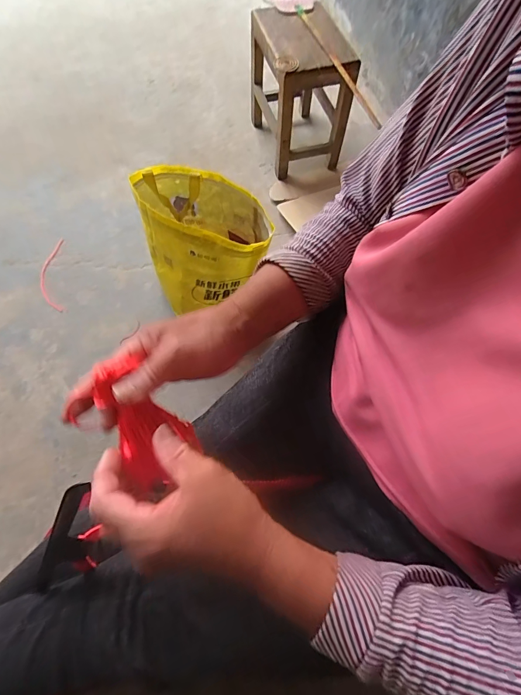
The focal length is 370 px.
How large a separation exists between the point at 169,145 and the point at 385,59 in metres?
0.702

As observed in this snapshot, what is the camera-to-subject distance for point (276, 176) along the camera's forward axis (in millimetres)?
1055

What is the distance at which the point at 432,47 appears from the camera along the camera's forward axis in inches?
35.41

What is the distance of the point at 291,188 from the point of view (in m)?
1.034

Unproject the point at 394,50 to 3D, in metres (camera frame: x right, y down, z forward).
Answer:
(0.389, -0.860, 1.037)

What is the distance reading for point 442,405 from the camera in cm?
27.5

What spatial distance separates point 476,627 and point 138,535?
225 millimetres

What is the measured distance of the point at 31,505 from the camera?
71.6cm

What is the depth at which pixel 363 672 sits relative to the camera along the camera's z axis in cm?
23.8

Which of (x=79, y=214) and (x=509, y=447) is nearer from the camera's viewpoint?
(x=509, y=447)

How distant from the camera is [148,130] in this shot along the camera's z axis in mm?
1097

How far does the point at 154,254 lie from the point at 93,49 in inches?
38.88

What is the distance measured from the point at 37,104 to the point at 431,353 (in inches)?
55.45

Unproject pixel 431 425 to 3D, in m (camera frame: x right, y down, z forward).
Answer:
(0.129, 0.058, 0.284)

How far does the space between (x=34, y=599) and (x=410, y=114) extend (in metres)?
0.672

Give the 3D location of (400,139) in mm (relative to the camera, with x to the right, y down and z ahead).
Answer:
(117, -174, 302)

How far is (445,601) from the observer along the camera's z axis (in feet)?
0.864

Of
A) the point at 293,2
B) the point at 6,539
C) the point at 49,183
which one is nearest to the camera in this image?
the point at 6,539

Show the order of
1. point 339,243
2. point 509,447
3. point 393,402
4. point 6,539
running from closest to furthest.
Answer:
point 509,447, point 393,402, point 339,243, point 6,539

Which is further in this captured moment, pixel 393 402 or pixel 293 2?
pixel 293 2

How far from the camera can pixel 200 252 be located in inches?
27.28

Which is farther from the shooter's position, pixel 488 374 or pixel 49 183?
pixel 49 183

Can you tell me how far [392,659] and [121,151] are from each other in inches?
48.04
